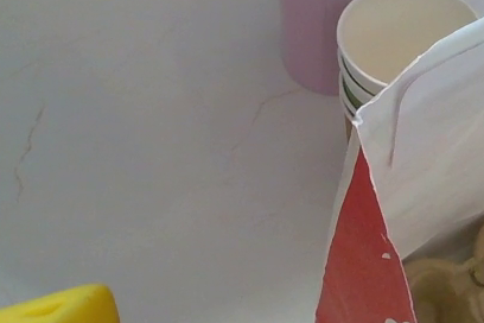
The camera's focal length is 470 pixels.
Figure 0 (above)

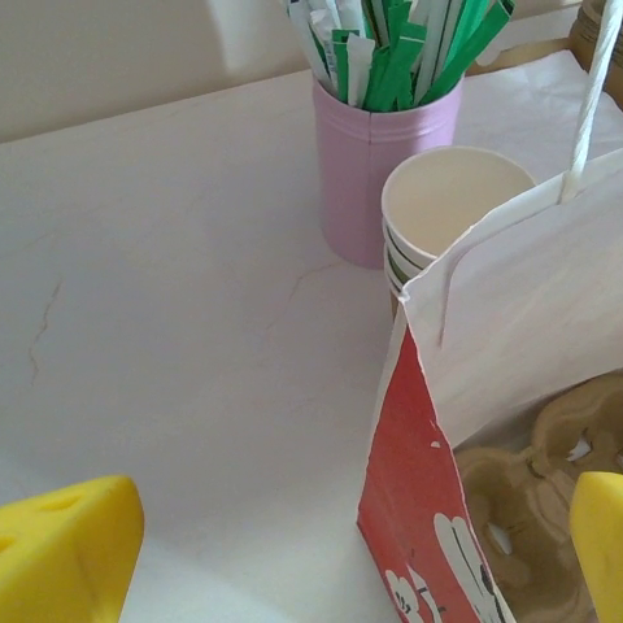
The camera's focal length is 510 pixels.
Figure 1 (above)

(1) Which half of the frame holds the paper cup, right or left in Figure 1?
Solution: right
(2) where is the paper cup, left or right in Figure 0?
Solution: right
